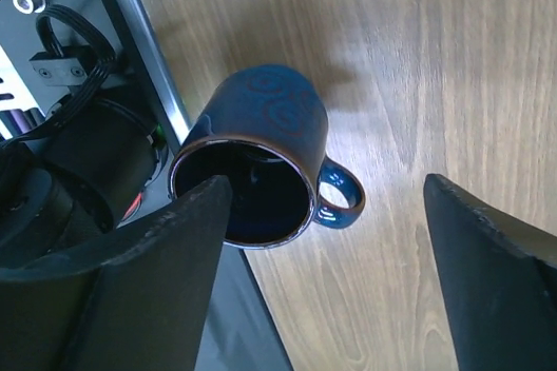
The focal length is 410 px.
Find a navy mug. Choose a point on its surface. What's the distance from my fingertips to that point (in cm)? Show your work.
Where the fingertips would meet: pixel (325, 180), depth ≈ 14.9 cm
Navy mug: pixel (257, 135), depth ≈ 15.9 cm
Ahead = object depth − fingertip depth = 15.9 − 14.9 = 1.0 cm
Right of the fingertips ≈ -2.6 cm
Down from the fingertips ≈ -1.6 cm
Straight-line distance = √(ahead² + right² + down²) = √(1.0² + (-2.6)² + (-1.6)²) = 3.2 cm
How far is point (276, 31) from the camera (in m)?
0.21
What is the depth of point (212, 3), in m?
0.21
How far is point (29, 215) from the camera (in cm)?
14.1
